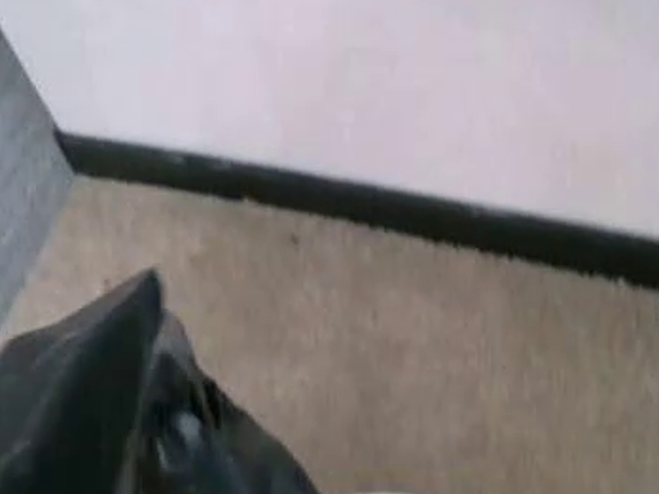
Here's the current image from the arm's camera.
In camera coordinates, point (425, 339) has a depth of 63.5 cm.
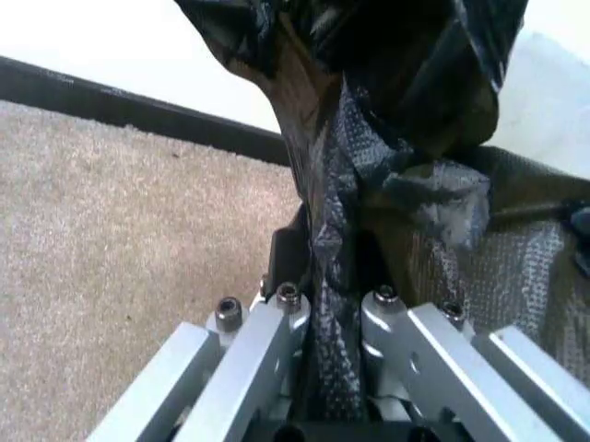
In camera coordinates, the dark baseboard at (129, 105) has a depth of 45.9 cm.
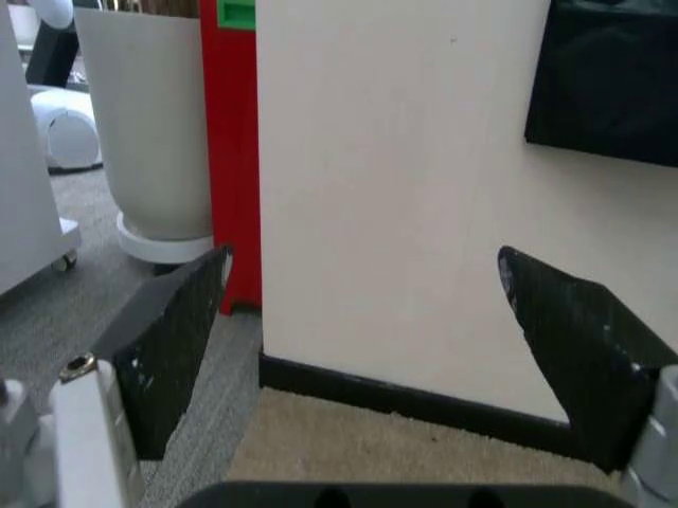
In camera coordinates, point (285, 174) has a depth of 55.7 cm.
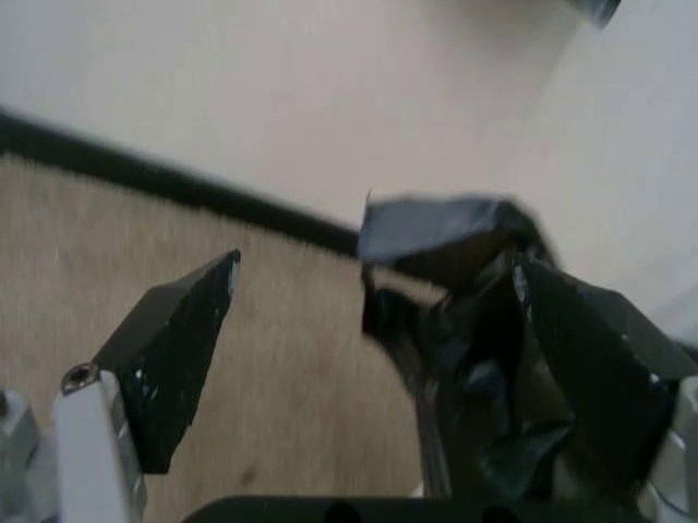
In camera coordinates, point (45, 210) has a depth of 48.9 cm.
